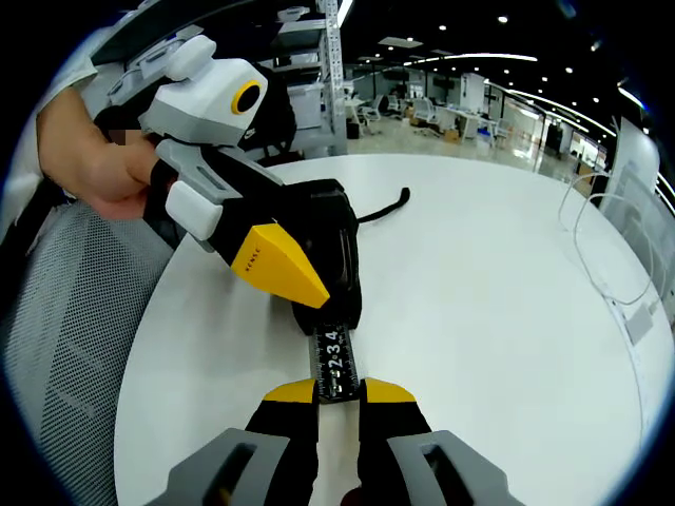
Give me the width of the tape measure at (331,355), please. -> That'd be about 2.3 centimeters.
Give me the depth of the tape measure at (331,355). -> Depth: 12.1 centimeters.
